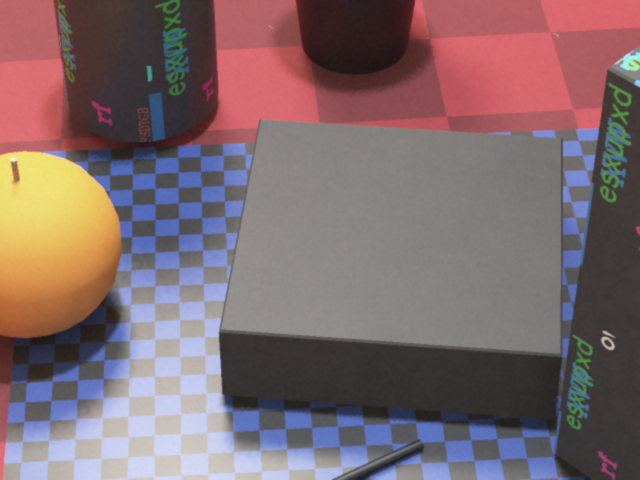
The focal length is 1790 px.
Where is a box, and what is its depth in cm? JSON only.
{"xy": [398, 270], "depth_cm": 67.3}
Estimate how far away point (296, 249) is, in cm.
68.1
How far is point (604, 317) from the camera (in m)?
0.593
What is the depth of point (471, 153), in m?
0.721
